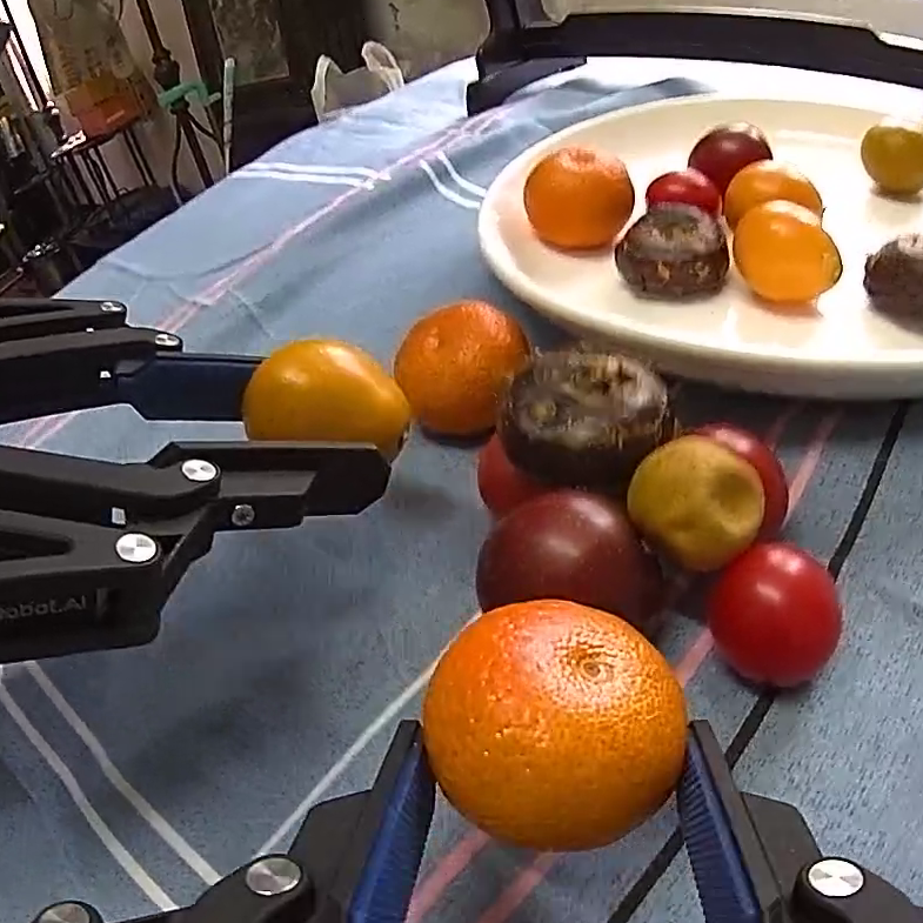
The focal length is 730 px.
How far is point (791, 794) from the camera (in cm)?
14.0
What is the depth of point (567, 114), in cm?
40.0
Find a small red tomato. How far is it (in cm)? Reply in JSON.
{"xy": [771, 602], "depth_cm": 14.3}
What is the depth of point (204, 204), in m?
0.44
